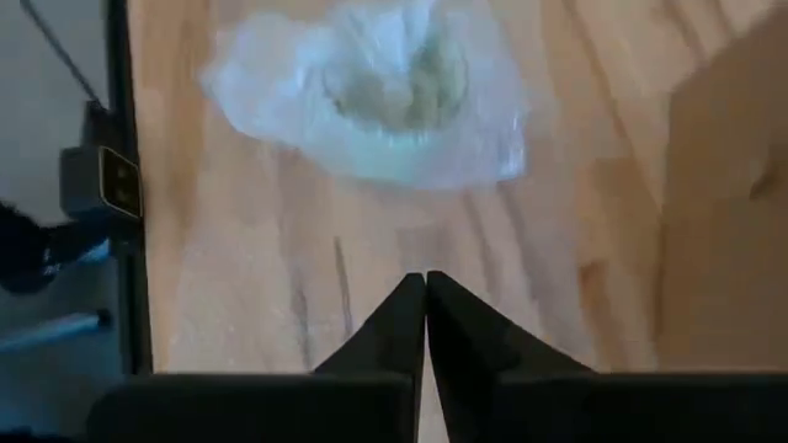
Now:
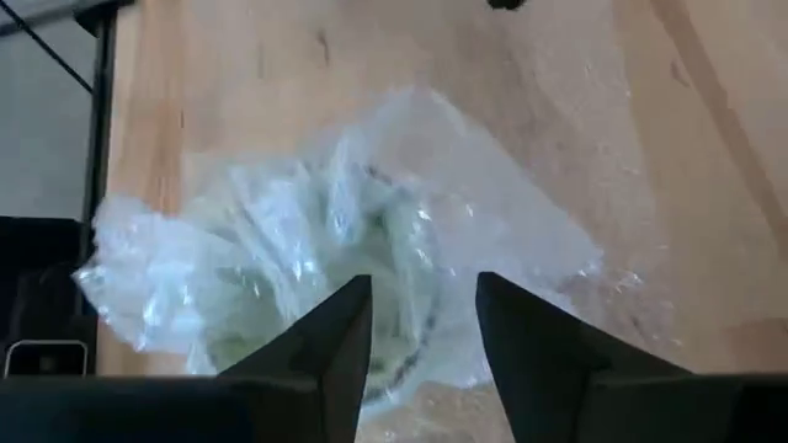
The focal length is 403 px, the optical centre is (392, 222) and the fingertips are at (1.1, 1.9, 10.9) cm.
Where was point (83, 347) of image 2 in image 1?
[136, 170]
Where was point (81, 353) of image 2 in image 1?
[136, 174]
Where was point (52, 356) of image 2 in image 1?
[124, 169]
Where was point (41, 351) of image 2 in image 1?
[116, 160]
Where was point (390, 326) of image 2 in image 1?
[435, 99]
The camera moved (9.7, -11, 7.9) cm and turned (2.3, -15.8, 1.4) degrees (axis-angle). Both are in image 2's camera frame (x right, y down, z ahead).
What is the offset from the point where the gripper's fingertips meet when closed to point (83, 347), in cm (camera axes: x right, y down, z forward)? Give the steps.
Match in image 1: (136, 170)
Lens distortion: small
Without the rotation = (136, 170) rotated by (-2.3, 15.8, -1.4) degrees = (271, 196)
Shift in x = 271 − 83 = 188 px
Pixels from centre = 271 − 392 = -121 px
Depth = (focal length × move right − pixels from centre × move ahead) ÷ shift = (403 × 9.7 − (-121) × 7.9) ÷ 188 = (3909.1 − (-955.9)) ÷ 188 = 4865 ÷ 188 = 25.9 cm
Right of the camera ≈ -20.2 cm
Down from the camera ≈ 8.2 cm
From the fingertips = (right, down, depth) − fingertips = (-20.2, 8.2, 25.9) − (1.1, 1.9, 10.9) = (-21.3, 6.3, 15.0) cm
Between the fingers? no
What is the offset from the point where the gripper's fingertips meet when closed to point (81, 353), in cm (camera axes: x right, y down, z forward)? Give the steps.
Match in image 1: (136, 174)
Lens distortion: small
Without the rotation = (136, 174) rotated by (-2.3, 15.8, -1.4) degrees = (272, 199)
Shift in x = 272 − 81 = 191 px
Pixels from centre = 272 − 392 = -120 px
Depth = (focal length × move right − pixels from centre × move ahead) ÷ shift = (403 × 9.7 − (-120) × 7.9) ÷ 191 = (3909.1 − (-948)) ÷ 191 = 4857.1 ÷ 191 = 25.4 cm
Right of the camera ≈ -19.9 cm
Down from the camera ≈ 8.4 cm
From the fingertips = (right, down, depth) − fingertips = (-19.9, 8.4, 25.4) − (1.1, 1.9, 10.9) = (-21.0, 6.5, 14.5) cm
Between the fingers? no
